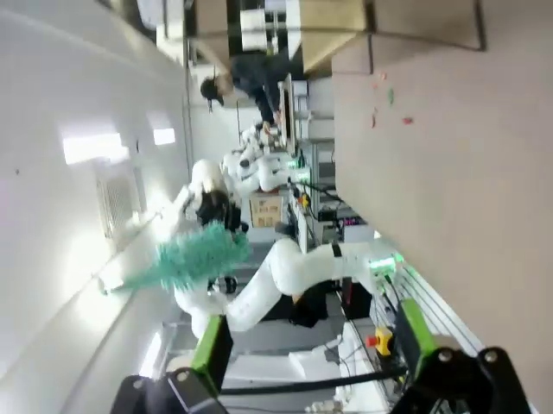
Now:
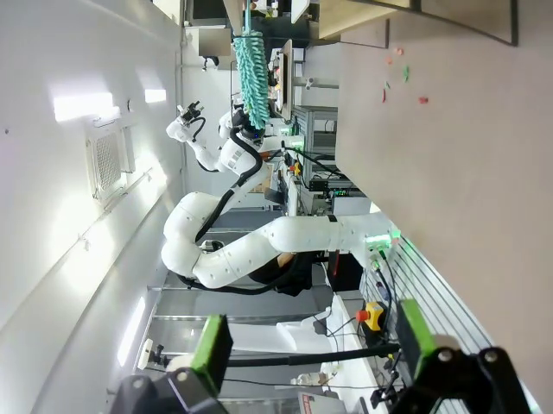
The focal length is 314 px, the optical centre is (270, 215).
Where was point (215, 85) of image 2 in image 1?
[223, 124]
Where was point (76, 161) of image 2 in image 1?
[87, 201]
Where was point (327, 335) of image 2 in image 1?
[339, 362]
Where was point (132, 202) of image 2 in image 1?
[145, 240]
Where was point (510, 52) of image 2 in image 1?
[480, 59]
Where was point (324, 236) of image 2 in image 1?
[328, 263]
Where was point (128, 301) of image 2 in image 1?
[143, 336]
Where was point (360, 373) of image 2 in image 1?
[372, 397]
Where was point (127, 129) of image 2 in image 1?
[137, 170]
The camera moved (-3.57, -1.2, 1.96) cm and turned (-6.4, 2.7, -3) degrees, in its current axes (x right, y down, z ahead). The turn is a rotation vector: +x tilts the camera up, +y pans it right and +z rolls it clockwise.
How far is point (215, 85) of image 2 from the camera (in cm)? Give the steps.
Same point in image 1: (223, 124)
Lens distortion: too large to triangulate
Estimated depth ≈ 501.0 cm
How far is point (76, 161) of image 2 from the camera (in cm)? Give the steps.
Same point in image 1: (87, 201)
Lens distortion: too large to triangulate
Estimated depth ≈ 211.0 cm
